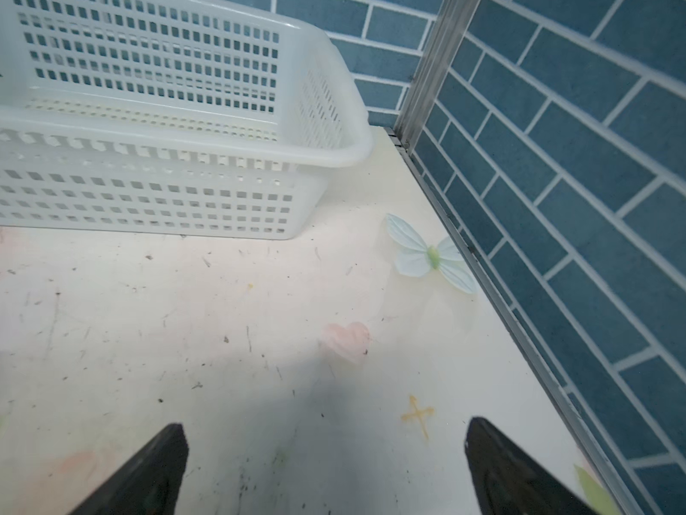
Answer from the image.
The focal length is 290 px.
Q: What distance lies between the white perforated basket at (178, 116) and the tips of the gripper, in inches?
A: 14.7 inches
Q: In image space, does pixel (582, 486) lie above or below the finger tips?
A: below
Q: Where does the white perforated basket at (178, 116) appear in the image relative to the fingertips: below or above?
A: above
